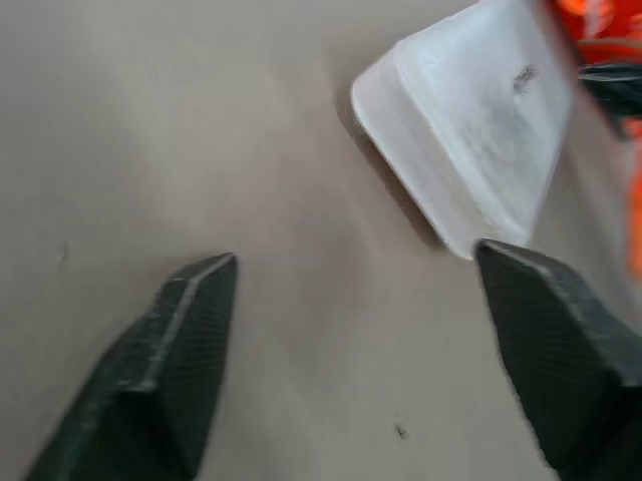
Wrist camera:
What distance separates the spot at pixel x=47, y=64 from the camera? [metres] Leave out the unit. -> 0.09
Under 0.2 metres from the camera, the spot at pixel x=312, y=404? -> yep
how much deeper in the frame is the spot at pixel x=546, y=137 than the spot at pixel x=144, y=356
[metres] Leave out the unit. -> 0.13
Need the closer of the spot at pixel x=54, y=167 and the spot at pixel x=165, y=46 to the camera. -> spot at pixel x=54, y=167
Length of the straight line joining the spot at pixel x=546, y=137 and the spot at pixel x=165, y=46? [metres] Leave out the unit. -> 0.18
